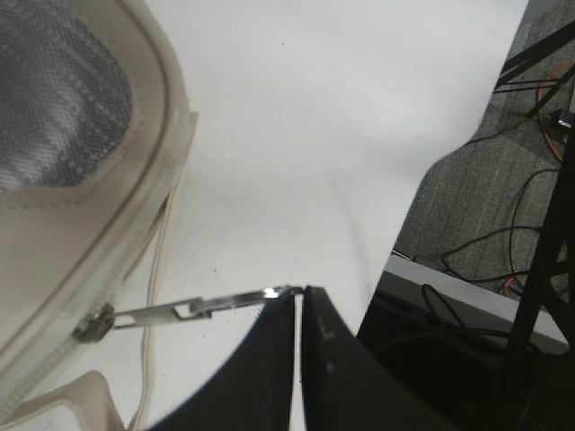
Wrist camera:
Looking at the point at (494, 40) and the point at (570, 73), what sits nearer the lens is the point at (494, 40).
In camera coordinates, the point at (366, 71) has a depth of 297 millimeters.
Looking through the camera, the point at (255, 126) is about 272 millimeters away.
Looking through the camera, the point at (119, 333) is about 237 millimeters away.
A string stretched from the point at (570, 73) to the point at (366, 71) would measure 1382 millimeters.
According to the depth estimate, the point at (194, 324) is 248 millimeters from the camera.
